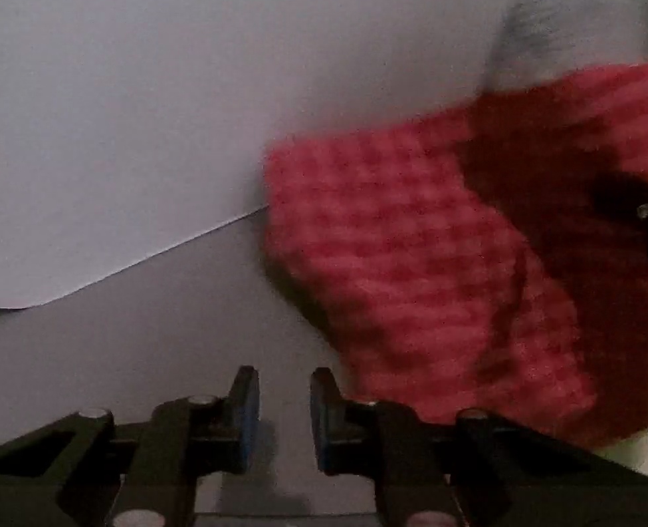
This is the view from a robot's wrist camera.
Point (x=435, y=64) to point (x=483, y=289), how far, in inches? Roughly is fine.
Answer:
6
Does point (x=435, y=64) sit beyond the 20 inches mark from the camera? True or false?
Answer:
false
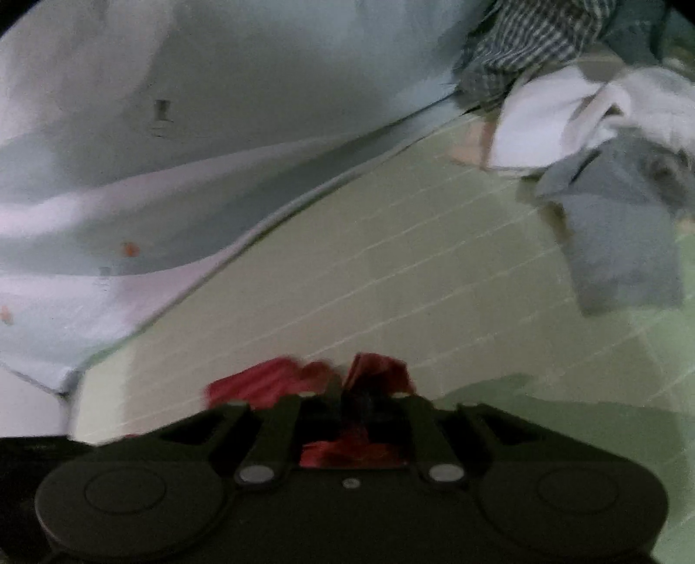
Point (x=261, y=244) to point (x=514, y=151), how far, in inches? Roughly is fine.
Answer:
13
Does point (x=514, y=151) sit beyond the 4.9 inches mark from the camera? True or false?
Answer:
true
